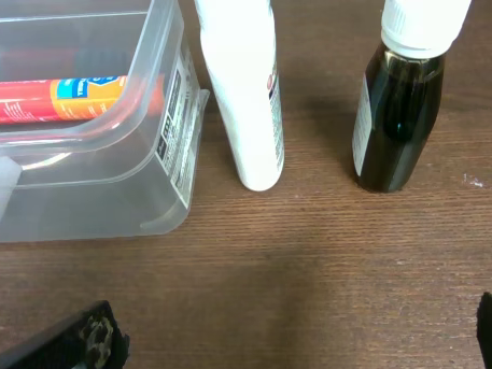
Q: In this photo, which edge of the white cap at (422, 22) faces toward the white bottle at (238, 26): left or right?
A: left
Q: If this photo were rotated 90 degrees counterclockwise, would the dark bottle at (404, 75) end up nearer the top or bottom?
A: top
Q: To move the white cap at (422, 22) toward the middle of the image, do I slide it right or left?
A: left
Q: If the white bottle at (238, 26) tows the dark bottle at (404, 75) behind it, which way is the pair heading in the image, right or left?
A: left
